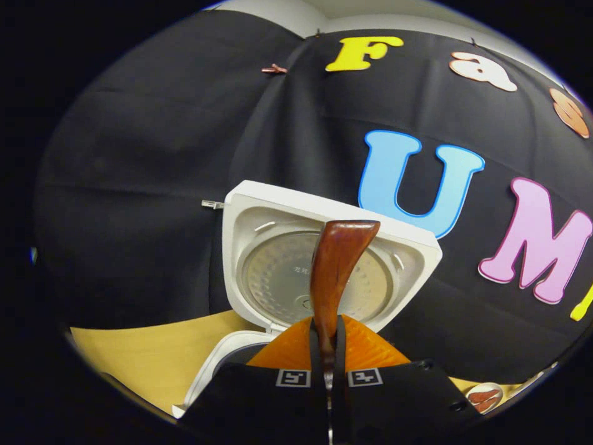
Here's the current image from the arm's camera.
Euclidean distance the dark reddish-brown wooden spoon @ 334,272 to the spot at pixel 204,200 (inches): 27.1
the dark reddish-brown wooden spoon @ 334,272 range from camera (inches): 4.0
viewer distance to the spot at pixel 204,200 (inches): 26.7
